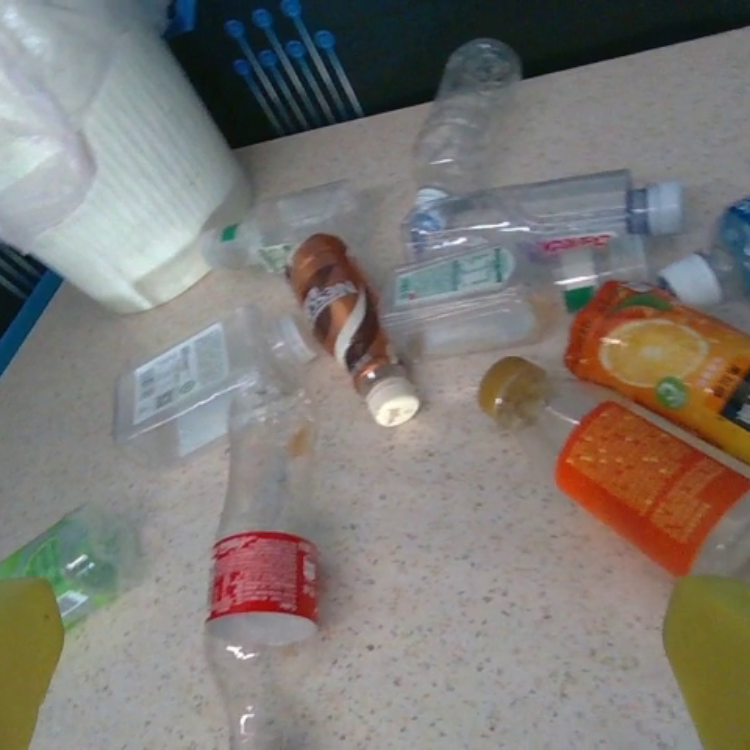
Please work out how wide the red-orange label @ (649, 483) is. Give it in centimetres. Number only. 5
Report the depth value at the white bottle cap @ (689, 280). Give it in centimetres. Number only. 32
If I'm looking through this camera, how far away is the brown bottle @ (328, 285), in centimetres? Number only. 44
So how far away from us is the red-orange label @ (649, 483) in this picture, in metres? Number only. 0.26
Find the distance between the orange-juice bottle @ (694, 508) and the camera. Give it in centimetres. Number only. 25
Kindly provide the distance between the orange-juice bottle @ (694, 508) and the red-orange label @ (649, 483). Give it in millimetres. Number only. 21
